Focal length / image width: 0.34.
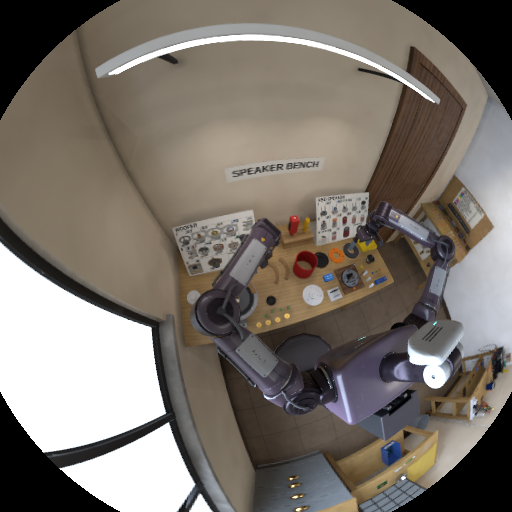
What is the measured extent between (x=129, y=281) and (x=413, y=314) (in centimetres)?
97.9

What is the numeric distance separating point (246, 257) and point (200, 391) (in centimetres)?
84.9

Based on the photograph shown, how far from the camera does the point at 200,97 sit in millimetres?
400

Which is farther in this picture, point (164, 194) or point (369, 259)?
point (369, 259)

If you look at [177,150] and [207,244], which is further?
[207,244]

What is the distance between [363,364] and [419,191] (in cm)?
179.4

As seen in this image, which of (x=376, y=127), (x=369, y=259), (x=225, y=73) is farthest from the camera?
(x=369, y=259)

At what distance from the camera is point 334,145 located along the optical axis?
0.679 m

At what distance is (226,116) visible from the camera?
0.491 meters

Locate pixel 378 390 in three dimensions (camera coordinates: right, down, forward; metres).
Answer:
(0.285, 0.313, 0.248)

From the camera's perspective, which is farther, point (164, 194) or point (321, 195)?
point (321, 195)

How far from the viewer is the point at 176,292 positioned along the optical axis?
90.1 cm

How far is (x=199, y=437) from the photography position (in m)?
0.420

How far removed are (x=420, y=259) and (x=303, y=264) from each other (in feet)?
6.385

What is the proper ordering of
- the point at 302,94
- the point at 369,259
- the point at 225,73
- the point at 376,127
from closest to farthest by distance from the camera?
1. the point at 225,73
2. the point at 302,94
3. the point at 376,127
4. the point at 369,259

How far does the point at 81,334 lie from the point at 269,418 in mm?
1604

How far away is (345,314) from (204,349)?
4.480ft

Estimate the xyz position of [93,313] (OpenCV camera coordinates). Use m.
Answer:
(-0.474, 0.168, 0.332)

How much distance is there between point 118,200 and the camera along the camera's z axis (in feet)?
1.568

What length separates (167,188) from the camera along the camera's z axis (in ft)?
2.247

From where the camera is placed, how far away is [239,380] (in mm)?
1290

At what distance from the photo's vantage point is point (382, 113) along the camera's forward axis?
504mm

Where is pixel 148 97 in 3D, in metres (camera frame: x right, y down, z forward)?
(-0.362, -0.533, 0.331)
